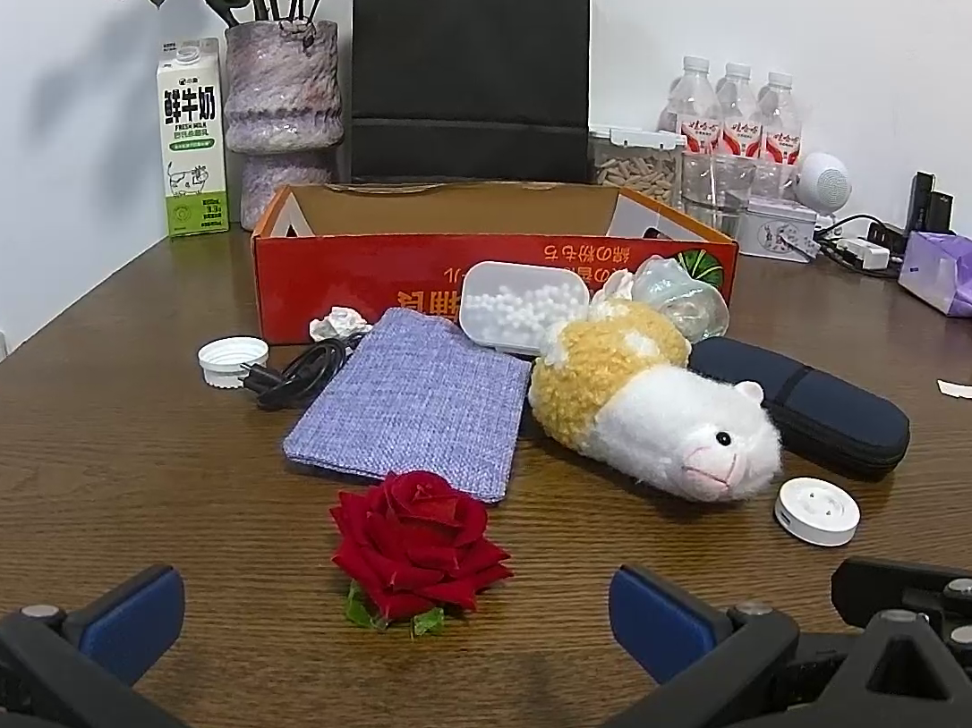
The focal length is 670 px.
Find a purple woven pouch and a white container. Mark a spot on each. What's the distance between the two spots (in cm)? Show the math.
Purple woven pouch: pixel (420, 398), depth ≈ 31.0 cm
White container: pixel (509, 305), depth ≈ 32.6 cm
Gap across the image ≈ 6.5 cm
Depth gap = 32.6 − 31.0 = 1.6 cm
Distance = √(gap across the image² + depth gap²) = √(6.5² + 1.6²) = 6.7 cm
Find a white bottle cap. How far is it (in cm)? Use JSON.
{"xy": [817, 511], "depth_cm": 24.6}
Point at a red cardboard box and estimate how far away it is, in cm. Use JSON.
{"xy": [370, 249], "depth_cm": 37.3}
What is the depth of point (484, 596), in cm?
22.7
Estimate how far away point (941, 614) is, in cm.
10.4
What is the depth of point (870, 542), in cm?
23.8
